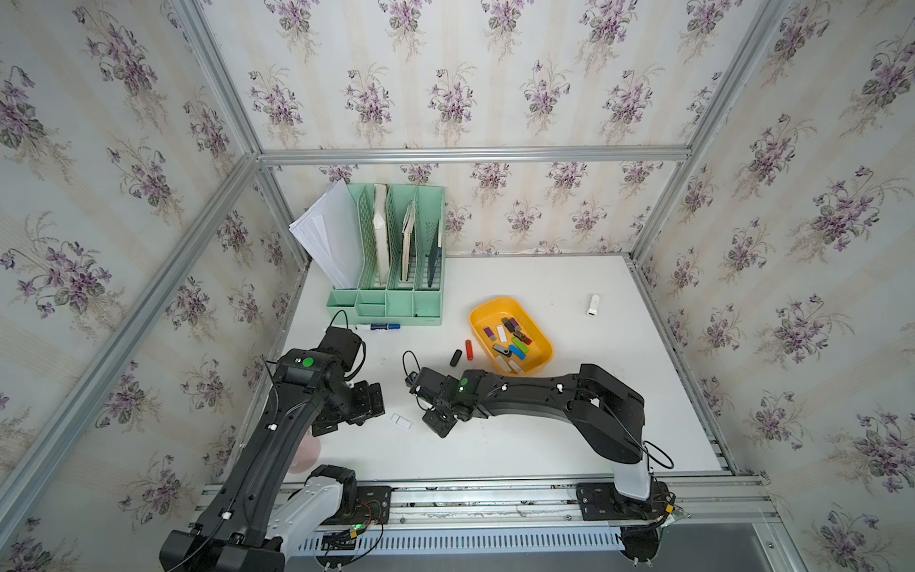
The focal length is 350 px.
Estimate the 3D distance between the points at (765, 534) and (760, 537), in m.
0.011
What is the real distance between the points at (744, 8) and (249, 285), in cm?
134.5
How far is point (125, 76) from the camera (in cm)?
60.2
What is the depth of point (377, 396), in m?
0.675
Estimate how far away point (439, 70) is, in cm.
83.9
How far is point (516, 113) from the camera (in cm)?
92.3
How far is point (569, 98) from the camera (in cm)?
89.1
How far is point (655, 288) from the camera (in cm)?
119.6
